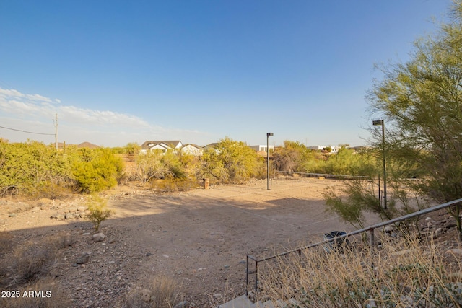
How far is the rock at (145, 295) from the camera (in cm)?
305.5
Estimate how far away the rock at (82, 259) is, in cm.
452.0
